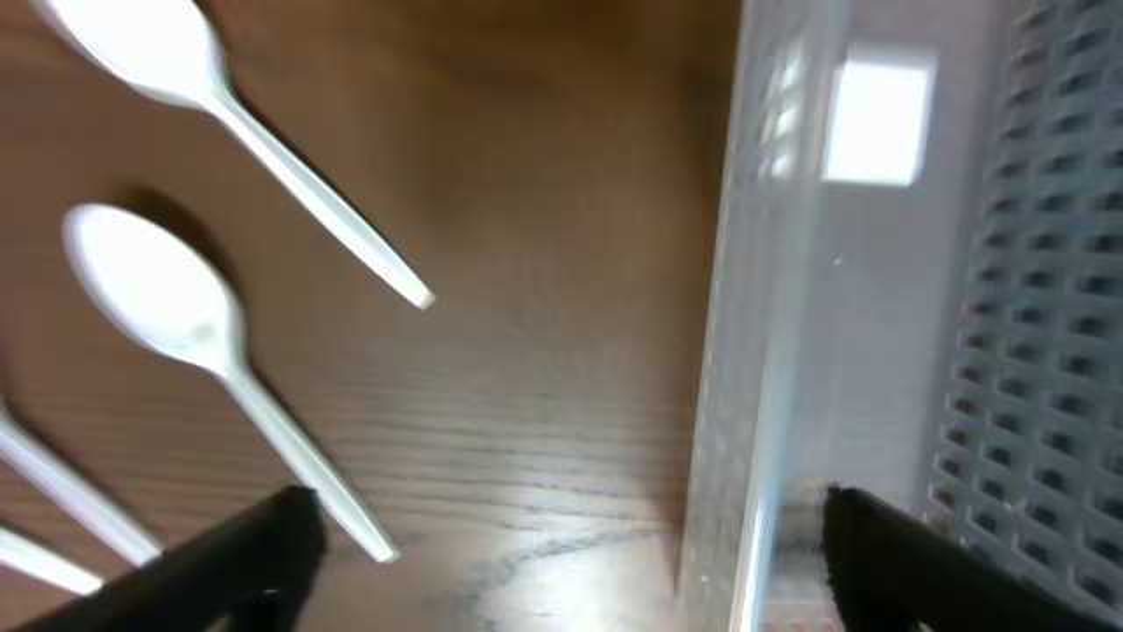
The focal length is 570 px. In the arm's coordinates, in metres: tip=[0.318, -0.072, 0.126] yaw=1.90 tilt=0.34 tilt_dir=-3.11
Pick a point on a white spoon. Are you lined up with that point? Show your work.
White spoon: at (25, 453)
Going straight down, the gripper lands at: (527, 355)
Error right in the picture: about -0.192 m
Error up in the picture: about -0.037 m
Picture right, in the arm's axes = (cos(yaw), sin(yaw)) = (cos(1.90), sin(1.90)) = (-0.323, 0.946)
Picture up, in the arm's axes = (-sin(yaw), cos(yaw)) = (-0.946, -0.323)
Move = error right * picture right + error up * picture up = -0.192 * (-0.323, 0.946) + (-0.037) * (-0.946, -0.323) = (0.097, -0.170) m
Target = tip + move = (0.318, -0.072) + (0.097, -0.170) = (0.415, -0.242) m
Length of the move = sqrt(0.097^2 + (-0.170)^2) = 0.196 m
Lined up (within 0.02 m)? 0.196 >= 0.02, so no
